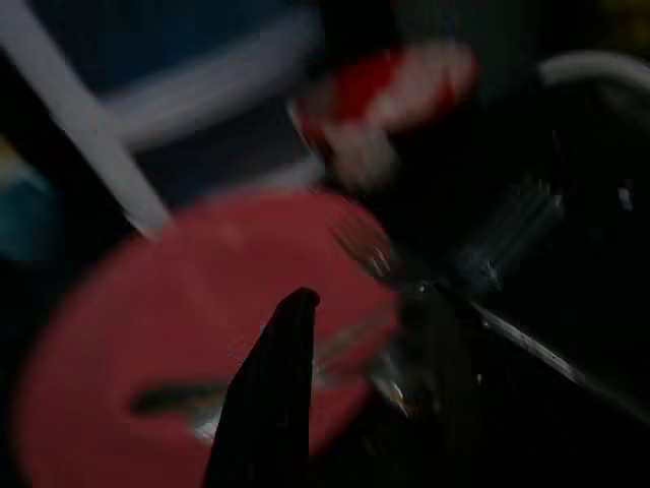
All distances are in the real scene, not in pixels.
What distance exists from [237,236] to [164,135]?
96mm

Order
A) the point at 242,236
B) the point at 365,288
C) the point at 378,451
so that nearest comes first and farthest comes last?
the point at 378,451 < the point at 365,288 < the point at 242,236

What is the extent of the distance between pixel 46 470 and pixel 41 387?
5.2cm

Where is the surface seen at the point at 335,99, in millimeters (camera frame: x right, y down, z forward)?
(5, -118, 343)

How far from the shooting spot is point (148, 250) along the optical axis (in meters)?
0.296

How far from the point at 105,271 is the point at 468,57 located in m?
0.289

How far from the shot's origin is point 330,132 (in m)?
0.264

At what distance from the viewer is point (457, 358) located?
81mm

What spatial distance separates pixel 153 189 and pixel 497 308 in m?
0.255

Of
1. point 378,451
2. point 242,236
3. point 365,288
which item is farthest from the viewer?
point 242,236

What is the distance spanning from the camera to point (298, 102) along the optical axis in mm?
319

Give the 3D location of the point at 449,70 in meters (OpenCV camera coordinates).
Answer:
(0.088, -0.126, 0.304)

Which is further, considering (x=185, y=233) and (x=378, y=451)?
(x=185, y=233)

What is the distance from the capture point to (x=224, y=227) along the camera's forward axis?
298mm

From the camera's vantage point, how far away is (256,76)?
0.966 ft

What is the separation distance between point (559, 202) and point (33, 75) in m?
0.348

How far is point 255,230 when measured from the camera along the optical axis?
0.290m

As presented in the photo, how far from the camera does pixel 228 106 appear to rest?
308 mm

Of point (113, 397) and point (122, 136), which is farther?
point (122, 136)

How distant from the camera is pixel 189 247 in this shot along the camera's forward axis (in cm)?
29.6

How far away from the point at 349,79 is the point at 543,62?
0.180m

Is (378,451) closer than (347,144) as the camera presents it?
Yes

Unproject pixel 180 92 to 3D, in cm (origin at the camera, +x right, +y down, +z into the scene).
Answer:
(-10.2, -10.3, 28.4)
